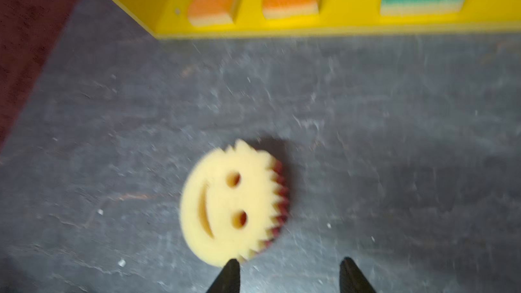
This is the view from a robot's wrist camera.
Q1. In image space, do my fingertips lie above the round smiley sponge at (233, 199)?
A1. no

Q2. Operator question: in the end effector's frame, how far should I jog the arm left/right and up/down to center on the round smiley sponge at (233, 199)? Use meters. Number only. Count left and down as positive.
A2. (+0.046, +0.041)

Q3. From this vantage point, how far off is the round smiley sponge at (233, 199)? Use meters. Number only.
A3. 0.199

